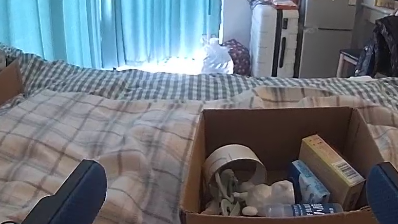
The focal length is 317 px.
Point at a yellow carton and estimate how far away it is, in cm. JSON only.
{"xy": [332, 166], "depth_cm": 36.4}
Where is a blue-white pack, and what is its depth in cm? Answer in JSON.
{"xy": [309, 182], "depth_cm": 36.7}
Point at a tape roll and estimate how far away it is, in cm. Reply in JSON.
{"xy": [232, 158], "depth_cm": 37.2}
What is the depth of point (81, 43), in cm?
182.8
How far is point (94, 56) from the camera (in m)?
2.09
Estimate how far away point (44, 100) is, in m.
0.54
